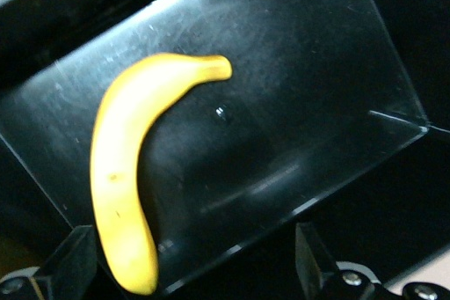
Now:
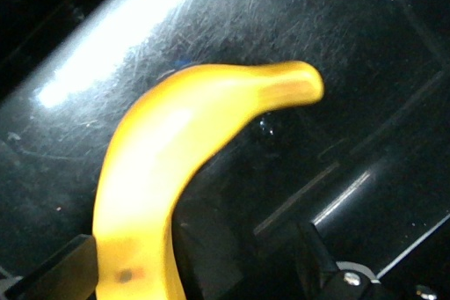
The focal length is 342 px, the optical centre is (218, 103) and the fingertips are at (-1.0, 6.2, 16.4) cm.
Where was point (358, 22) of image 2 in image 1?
[290, 61]
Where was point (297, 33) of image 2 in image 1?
[252, 60]
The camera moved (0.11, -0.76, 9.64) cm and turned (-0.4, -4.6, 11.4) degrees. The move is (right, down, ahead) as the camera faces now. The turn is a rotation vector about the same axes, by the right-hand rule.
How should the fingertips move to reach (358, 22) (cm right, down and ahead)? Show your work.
In image 1: (290, 61)
Lens distortion: small
Corrected for the turn = (290, 61) rotated by (0.4, 4.6, -11.4) degrees = (309, 41)
Disparity in x = 309 − 358 = -49 px
Pixels from centre = 309 − 218 = 91 px
Depth = (focal length × move right − pixels from centre × move ahead) ÷ disparity = (342 × 0.11 − 91 × 9.64) ÷ (-49) = (37.62 − 877.24) ÷ (-49) = -839.62 ÷ (-49) = 17.1 cm
Right of the camera = (x − centre x) × depth ÷ focal length = (358 − 218) × 17.1 ÷ 342 = 7.0 cm
Down from the camera = (y − centre y) × depth ÷ focal length = (22 − 103) × 17.1 ÷ 342 = -4.1 cm
Offset = (right, down, depth) − fingertips = (7.0, -4.1, 17.1) − (-1.0, 6.2, 16.4) = (8.0, -10.3, 0.7) cm
Between the fingers? no
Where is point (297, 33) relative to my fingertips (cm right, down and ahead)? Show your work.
In image 1: (252, 60)
Lens distortion: small
Corrected for the turn = (252, 60) rotated by (0.4, 4.6, -11.4) degrees = (270, 48)
Disparity in x = 270 − 297 = -27 px
Pixels from centre = 270 − 218 = 52 px
Depth = (focal length × move right − pixels from centre × move ahead) ÷ disparity = (342 × 0.11 − 52 × 9.64) ÷ (-27) = (37.62 − 501.28) ÷ (-27) = -463.66 ÷ (-27) = 17.2 cm
Right of the camera = (x − centre x) × depth ÷ focal length = (297 − 218) × 17.2 ÷ 342 = 4.0 cm
Down from the camera = (y − centre y) × depth ÷ focal length = (33 − 103) × 17.2 ÷ 342 = -3.5 cm
Offset = (right, down, depth) − fingertips = (4.0, -3.5, 17.2) − (-1.0, 6.2, 16.4) = (5.0, -9.7, 0.8) cm
Between the fingers? no
